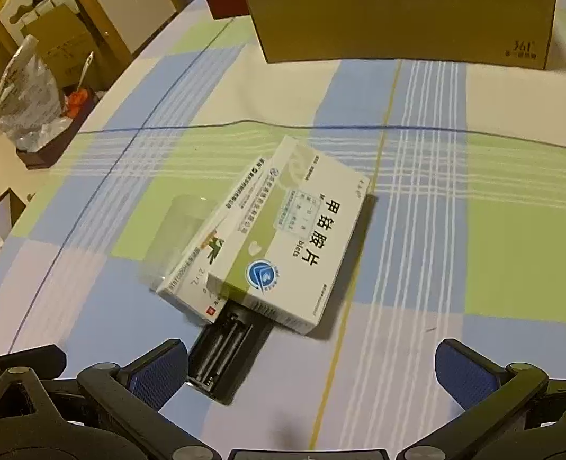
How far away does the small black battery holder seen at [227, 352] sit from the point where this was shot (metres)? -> roughly 0.238 m
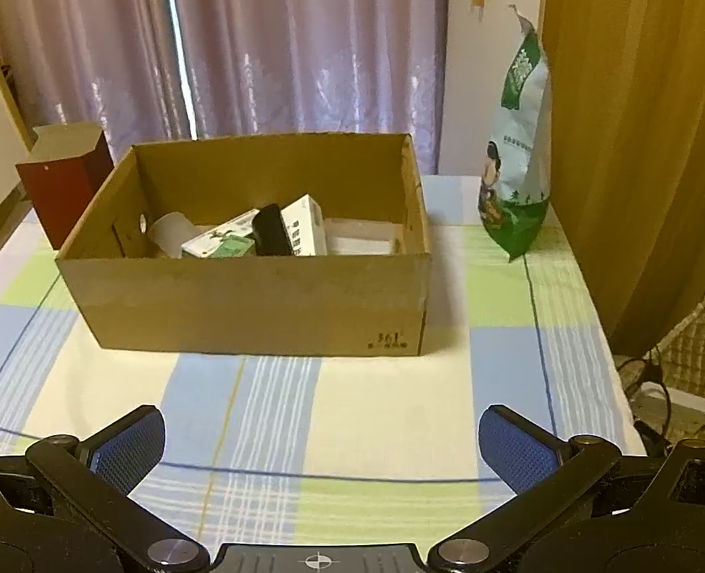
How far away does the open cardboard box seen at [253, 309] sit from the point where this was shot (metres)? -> roughly 0.430 m
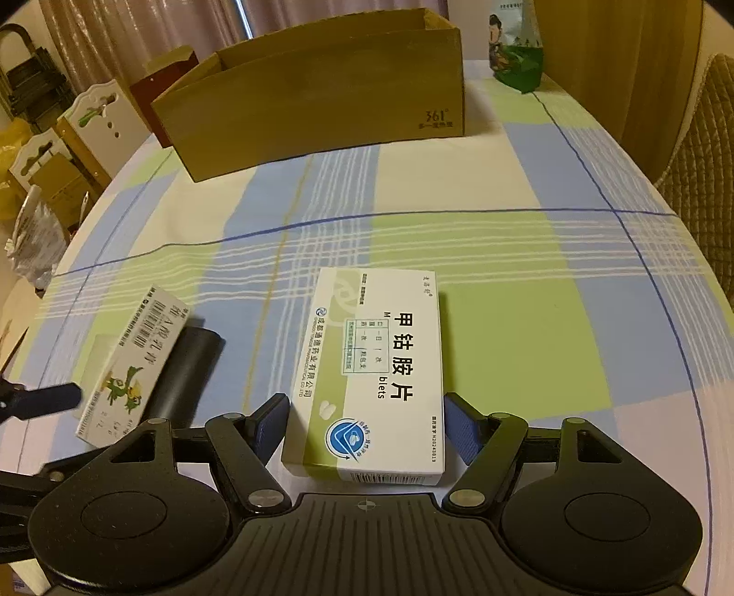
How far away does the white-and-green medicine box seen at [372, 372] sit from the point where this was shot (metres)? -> roughly 0.143 m
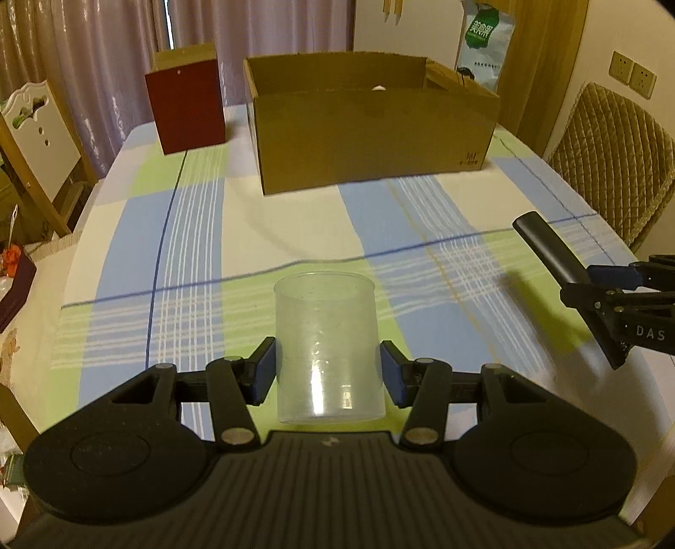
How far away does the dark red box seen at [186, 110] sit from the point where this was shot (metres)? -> roughly 0.393 m
